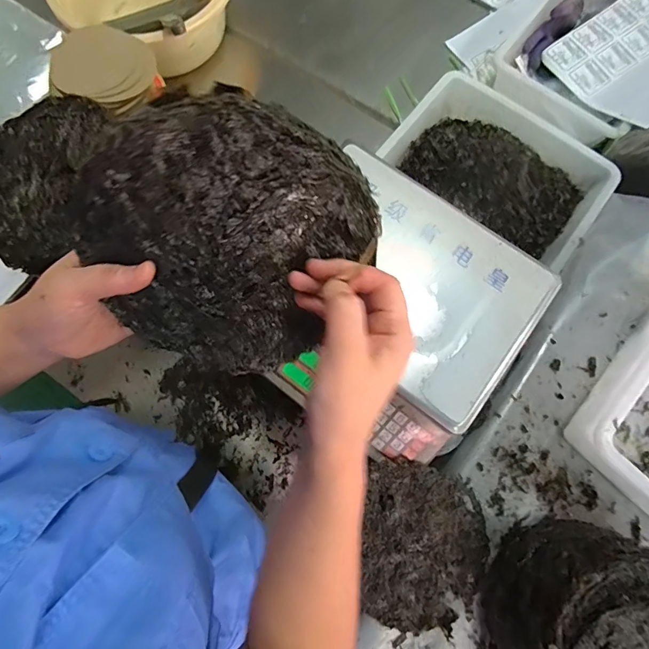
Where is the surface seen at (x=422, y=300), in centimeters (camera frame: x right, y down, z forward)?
(11.9, -3.0, 50.8)

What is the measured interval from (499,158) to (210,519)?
0.741m

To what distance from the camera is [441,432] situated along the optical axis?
486mm

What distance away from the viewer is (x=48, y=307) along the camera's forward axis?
0.278 m

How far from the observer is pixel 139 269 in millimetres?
276

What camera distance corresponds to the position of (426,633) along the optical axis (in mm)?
513

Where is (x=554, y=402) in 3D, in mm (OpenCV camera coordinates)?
(316, 107, 573)

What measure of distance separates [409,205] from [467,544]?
0.422 metres

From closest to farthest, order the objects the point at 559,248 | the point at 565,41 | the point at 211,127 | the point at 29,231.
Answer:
the point at 211,127 < the point at 29,231 < the point at 559,248 < the point at 565,41

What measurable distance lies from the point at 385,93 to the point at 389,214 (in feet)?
1.724

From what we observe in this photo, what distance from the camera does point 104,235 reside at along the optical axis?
0.881 ft

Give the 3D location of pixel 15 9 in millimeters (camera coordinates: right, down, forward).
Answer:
(-711, -725, 961)

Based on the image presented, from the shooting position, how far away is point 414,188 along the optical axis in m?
0.525

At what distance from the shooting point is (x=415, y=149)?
0.777 metres

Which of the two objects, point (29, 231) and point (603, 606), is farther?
point (29, 231)

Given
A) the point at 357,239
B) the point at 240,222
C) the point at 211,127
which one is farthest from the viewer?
the point at 357,239

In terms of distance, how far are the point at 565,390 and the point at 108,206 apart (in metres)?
0.587

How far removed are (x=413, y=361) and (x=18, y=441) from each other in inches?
14.82

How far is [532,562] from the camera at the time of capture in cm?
46.6

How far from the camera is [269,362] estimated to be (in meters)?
0.350

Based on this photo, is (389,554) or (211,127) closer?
(211,127)

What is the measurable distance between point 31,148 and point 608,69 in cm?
102.6
